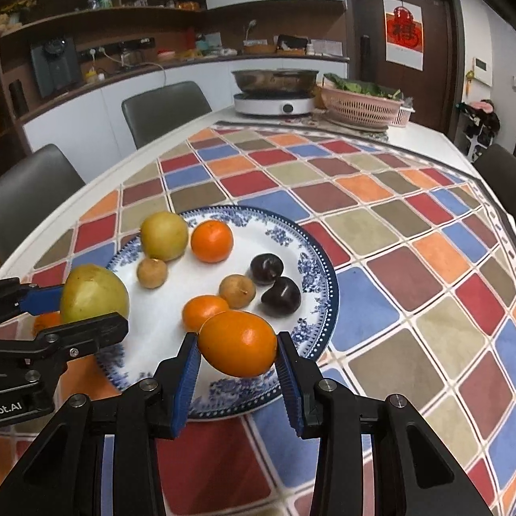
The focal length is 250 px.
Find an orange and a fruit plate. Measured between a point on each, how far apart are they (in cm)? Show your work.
Orange: pixel (238, 342), depth: about 9.9 cm
Fruit plate: pixel (157, 331), depth: about 18.6 cm
Gap across the image: about 6.8 cm
Depth gap = 18.6 - 9.9 = 8.7 cm
Distance = sqrt(gap across the image^2 + depth gap^2) = sqrt(6.8^2 + 8.7^2) = 11.0 cm
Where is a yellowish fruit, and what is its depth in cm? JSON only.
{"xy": [93, 292], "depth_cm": 12.4}
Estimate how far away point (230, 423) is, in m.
0.139
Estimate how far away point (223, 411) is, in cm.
13.2
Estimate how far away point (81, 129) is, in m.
0.726
